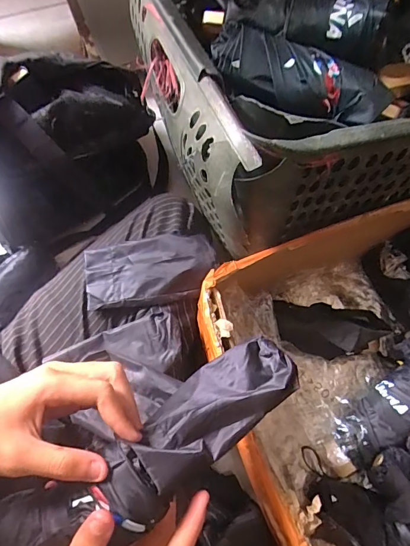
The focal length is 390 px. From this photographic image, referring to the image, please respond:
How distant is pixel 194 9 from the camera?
0.439 meters

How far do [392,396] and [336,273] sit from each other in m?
0.200

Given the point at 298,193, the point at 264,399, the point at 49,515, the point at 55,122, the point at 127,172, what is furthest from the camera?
the point at 127,172

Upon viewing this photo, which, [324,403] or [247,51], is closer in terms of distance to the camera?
[247,51]

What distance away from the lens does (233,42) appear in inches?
13.04

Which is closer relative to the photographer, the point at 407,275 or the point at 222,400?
the point at 222,400

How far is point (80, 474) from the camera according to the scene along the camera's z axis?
0.824 feet

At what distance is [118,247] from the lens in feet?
1.572

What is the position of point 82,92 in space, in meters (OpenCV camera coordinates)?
(-0.161, -0.237, 0.509)

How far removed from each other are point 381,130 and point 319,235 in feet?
0.487

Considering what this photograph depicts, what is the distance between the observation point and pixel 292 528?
330 millimetres

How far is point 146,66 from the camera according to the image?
1.409ft

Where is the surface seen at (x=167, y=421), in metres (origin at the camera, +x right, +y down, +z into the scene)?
(-0.028, 0.113, 0.294)

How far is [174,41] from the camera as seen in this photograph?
35.2 centimetres

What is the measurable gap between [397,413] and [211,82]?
42.1 cm

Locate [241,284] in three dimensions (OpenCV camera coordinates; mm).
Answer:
(44, 14, 473)

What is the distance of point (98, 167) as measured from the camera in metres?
0.532

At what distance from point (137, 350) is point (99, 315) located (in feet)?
0.210

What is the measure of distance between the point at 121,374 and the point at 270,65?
0.284 metres

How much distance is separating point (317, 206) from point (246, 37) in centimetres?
18.5

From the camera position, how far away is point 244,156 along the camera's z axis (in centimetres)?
31.6

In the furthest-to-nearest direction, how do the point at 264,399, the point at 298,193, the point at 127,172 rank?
the point at 127,172 → the point at 298,193 → the point at 264,399

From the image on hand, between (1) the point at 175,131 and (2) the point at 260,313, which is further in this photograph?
(2) the point at 260,313
